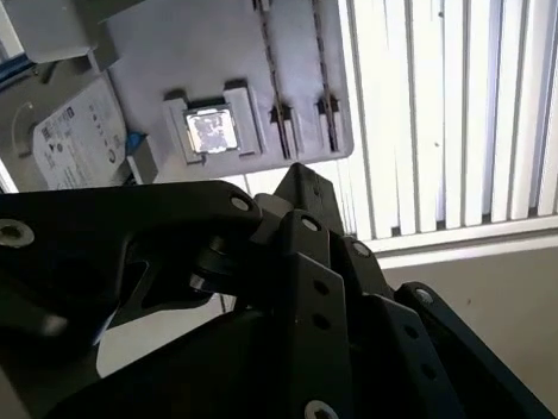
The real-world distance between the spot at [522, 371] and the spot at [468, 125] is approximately 0.315 m.
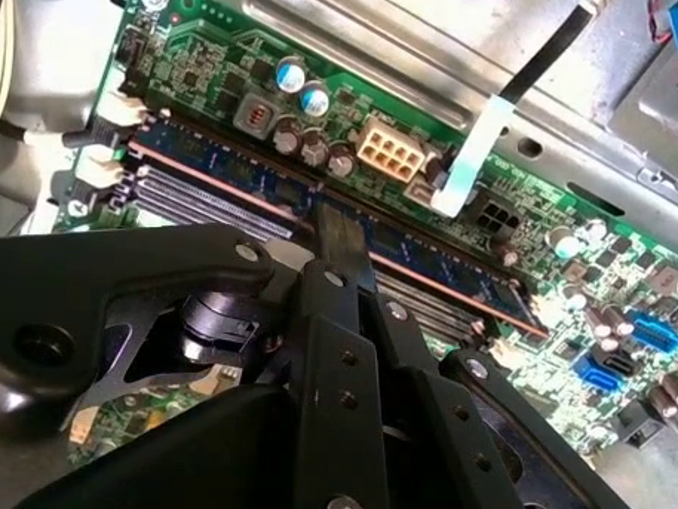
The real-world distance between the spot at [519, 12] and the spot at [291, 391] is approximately 0.150 m.
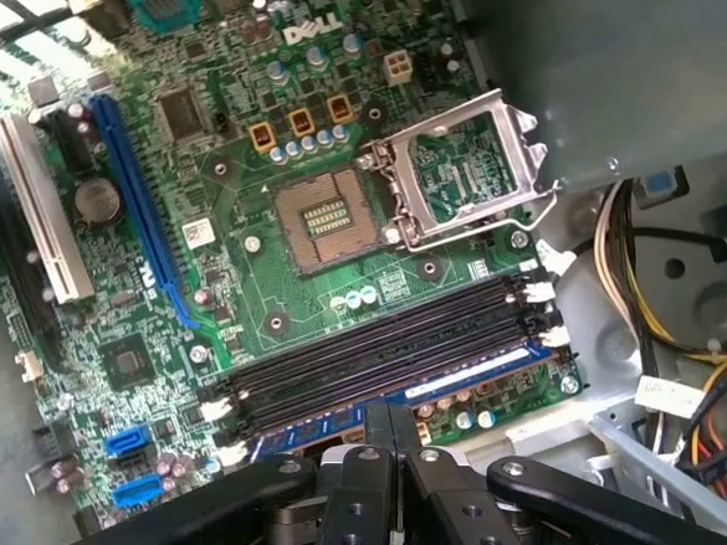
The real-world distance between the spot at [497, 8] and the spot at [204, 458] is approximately 0.237 m.
